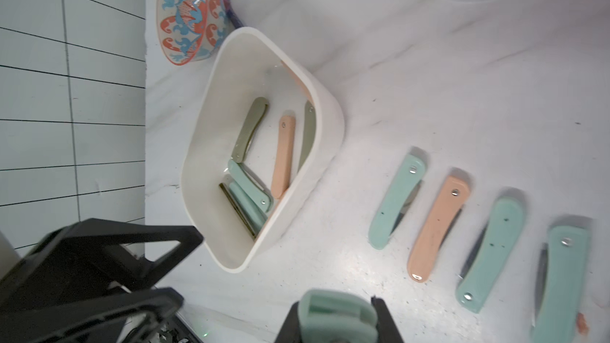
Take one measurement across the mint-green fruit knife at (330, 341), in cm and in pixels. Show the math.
Physical size ≈ 2.1 cm
Edges: (302, 341), (377, 341)
Apparent size = 377 − 302 = 75 px
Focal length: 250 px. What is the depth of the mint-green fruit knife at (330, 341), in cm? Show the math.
Distance from the camera = focal length × physical size / apparent size = 250 × 2.1 / 75 = 7.0 cm
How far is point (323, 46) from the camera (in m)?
0.28
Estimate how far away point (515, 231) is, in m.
0.19
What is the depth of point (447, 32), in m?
0.21
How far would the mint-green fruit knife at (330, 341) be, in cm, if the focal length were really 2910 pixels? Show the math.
Distance from the camera = focal length × physical size / apparent size = 2910 × 2.1 / 75 = 81.5 cm
